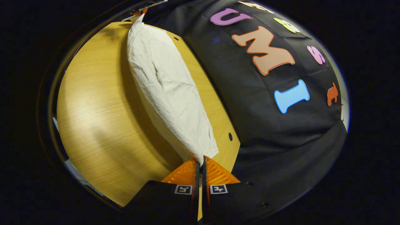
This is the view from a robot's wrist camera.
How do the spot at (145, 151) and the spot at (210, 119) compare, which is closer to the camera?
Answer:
the spot at (145, 151)
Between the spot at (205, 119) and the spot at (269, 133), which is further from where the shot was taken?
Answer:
the spot at (269, 133)
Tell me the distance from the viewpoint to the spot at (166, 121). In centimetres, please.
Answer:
about 13.6cm
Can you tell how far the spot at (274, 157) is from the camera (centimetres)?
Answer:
about 57.7cm
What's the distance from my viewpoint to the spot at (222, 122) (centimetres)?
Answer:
about 53.4cm
